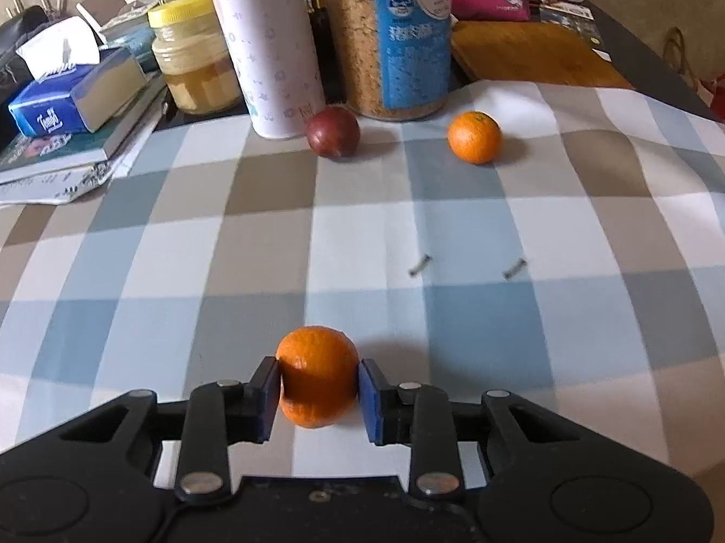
### narrower than 7 centimetres, the dark red fruit seen at (334, 133)?
yes

### Which is the more distant of the wooden board seen at (528, 51) and the purple-lidded bottle seen at (266, 40)?
the wooden board

### Which is further off, the tangerine seen at (317, 382) or the tissue pack seen at (74, 96)?
the tissue pack

